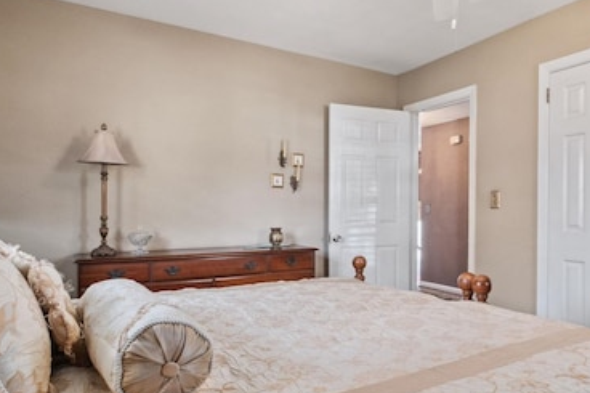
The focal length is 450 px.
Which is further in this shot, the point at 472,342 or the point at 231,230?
the point at 231,230

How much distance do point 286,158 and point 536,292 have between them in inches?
94.4

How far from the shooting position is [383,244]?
13.9ft

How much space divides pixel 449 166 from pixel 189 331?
5.86m

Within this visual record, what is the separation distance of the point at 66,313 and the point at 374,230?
10.8 feet

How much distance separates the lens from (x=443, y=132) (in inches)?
251

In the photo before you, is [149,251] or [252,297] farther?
[149,251]

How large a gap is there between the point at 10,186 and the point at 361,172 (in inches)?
103

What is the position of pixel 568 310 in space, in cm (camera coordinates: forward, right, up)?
(274, 189, -78)

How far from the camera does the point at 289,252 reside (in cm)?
362

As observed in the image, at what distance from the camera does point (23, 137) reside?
3.45m

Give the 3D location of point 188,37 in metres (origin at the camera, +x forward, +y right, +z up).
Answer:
(3.88, -0.79, 1.24)

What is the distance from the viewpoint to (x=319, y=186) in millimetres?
4267

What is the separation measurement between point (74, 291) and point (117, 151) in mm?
1020

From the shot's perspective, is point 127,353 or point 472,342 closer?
point 127,353

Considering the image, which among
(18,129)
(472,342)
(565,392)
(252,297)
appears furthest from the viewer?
(18,129)

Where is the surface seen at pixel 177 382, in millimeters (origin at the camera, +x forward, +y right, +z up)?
(889, -219, -360)

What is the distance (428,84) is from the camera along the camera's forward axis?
424cm

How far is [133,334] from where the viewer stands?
35.3 inches

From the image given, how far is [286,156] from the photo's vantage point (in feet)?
13.6

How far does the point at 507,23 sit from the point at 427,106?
1155 mm

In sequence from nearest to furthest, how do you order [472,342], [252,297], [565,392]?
[565,392]
[472,342]
[252,297]

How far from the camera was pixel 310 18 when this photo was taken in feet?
11.5
